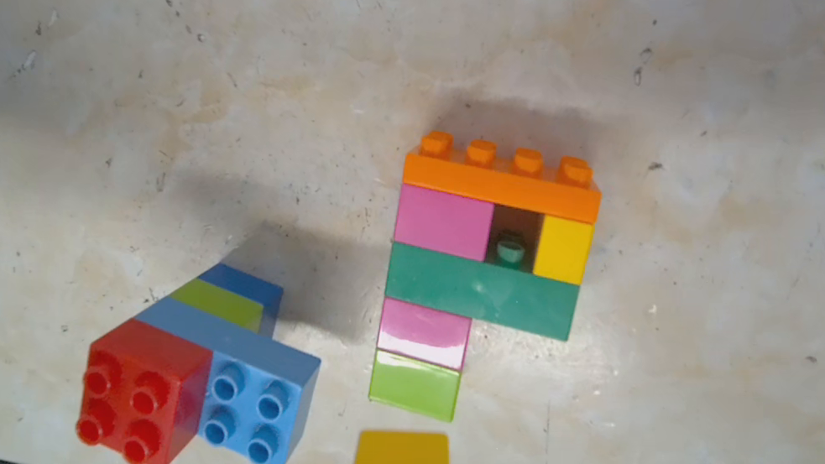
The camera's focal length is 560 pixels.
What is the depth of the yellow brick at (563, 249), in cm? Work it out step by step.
Actual span ≈ 1.8 cm
Edge pixels: (557, 279), (570, 220)
Apparent span = √((570 − 557)² + (279 − 220)²) = 60 px
Depth = focal length × actual span / apparent span = 560 × 1.8 / 60 = 16.8 cm
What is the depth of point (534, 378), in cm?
22.0
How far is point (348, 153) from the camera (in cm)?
21.9
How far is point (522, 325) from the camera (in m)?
0.185
